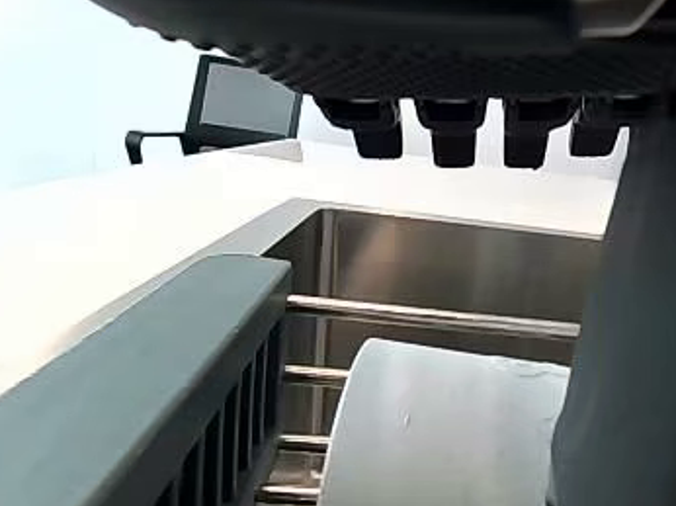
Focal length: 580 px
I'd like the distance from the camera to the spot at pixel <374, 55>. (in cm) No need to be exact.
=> 6
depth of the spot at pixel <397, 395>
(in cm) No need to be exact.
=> 11
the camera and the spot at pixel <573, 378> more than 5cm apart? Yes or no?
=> Yes.
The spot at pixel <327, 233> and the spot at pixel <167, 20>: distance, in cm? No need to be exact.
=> 37
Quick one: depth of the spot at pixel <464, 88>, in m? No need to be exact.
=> 0.07
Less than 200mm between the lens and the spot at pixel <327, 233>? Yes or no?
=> No.
